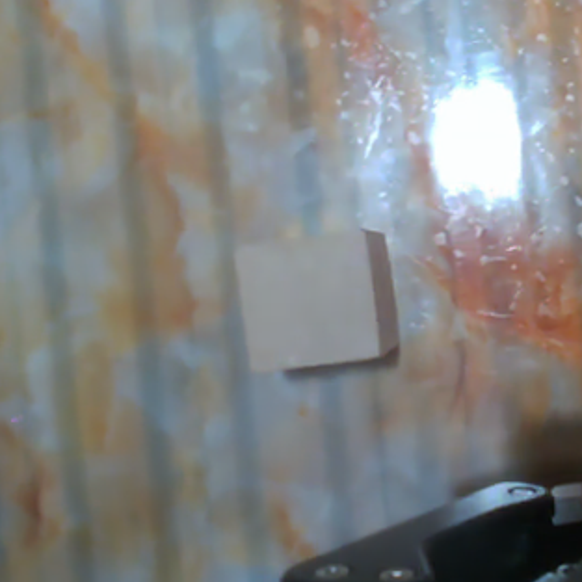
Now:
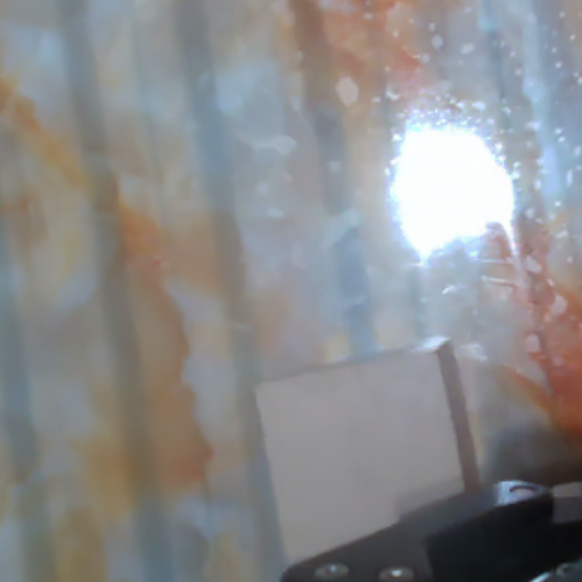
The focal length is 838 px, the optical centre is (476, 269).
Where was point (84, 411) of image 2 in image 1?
[103, 268]
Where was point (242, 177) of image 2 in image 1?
[229, 100]
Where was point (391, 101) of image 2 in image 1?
[344, 47]
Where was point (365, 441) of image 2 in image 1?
[302, 286]
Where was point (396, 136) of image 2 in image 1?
[347, 74]
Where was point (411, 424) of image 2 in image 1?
[335, 276]
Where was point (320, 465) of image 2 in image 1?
[269, 301]
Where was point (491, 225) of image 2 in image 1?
[415, 147]
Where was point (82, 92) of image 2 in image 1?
[112, 28]
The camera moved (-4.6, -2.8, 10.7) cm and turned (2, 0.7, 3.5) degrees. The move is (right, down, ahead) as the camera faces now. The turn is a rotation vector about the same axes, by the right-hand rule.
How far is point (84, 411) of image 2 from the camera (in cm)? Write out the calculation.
Same point in image 1: (103, 268)
Lens distortion: small
Corrected for the turn = (103, 268) rotated by (-2, -0.7, -3.5) degrees = (92, 321)
Shift in y = 321 - 411 = -90 px
Pixels from centre = 321 - 269 = 52 px
Depth = (focal length * move down - pixels from centre * move ahead) / shift = (838 * (-2.8) - 52 * 10.7) / (-90) = (-2346.4 - 556.4) / (-90) = -2902.8 / (-90) = 32.3 cm
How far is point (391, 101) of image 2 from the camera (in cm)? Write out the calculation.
Same point in image 1: (344, 47)
Lens distortion: small
Corrected for the turn = (344, 47) rotated by (-2, -0.7, -3.5) degrees = (322, 86)
Shift in x = 322 - 391 = -69 px
Pixels from centre = 322 - 476 = -154 px
Depth = (focal length * move right - pixels from centre * move ahead) / shift = (838 * (-4.6) - (-154) * 10.7) / (-69) = (-3854.8 - (-1647.8)) / (-69) = -2207 / (-69) = 32.0 cm
